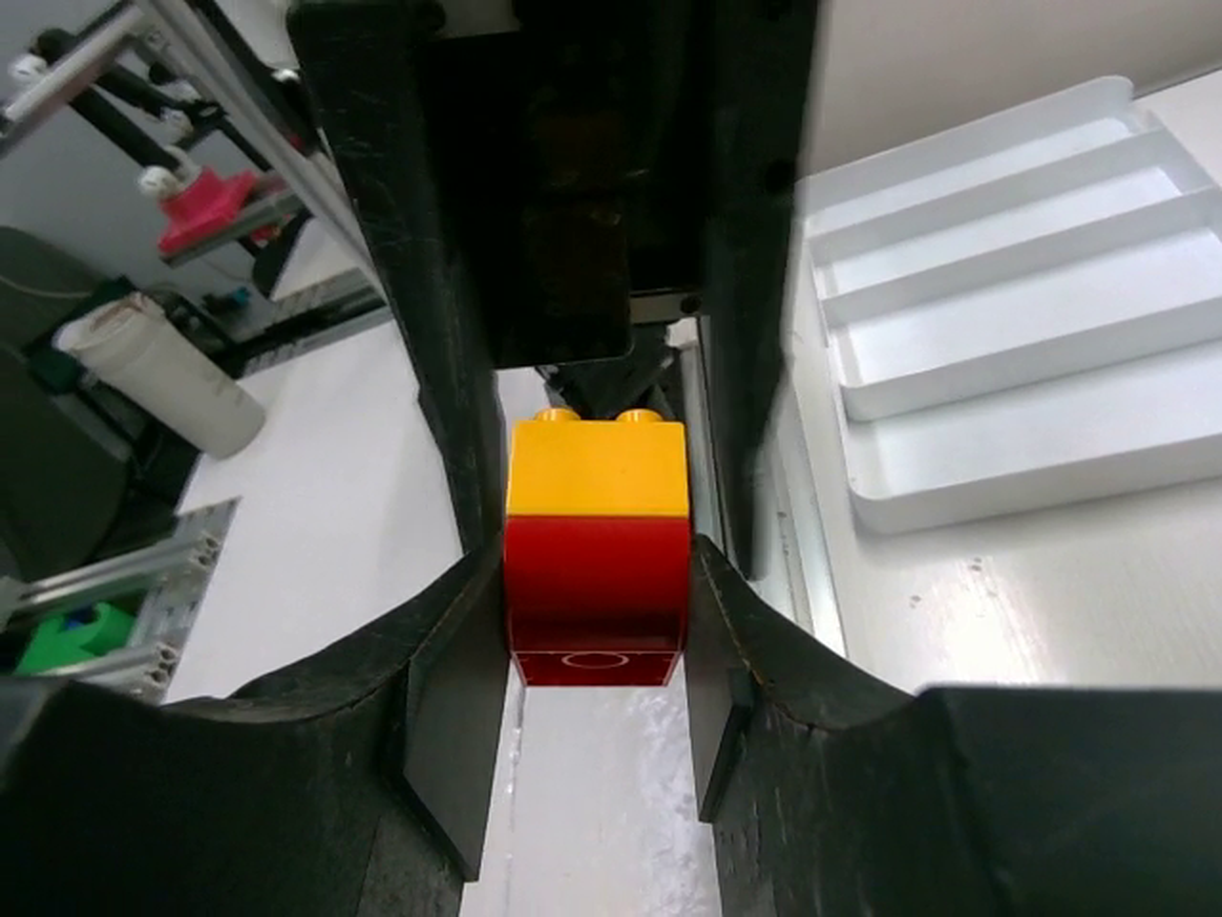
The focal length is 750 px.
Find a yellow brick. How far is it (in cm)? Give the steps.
Location: (621, 467)
Edges: (510, 465), (684, 465)
Size in the image = 684 - 510 = 174 px
Actual size ≈ 3.1 cm
Distance from the camera = focal length × actual size / size in the image = 750 × 3.1 / 174 = 13.4 cm
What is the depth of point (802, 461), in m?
0.53
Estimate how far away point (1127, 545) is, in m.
0.41
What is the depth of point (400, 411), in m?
0.76
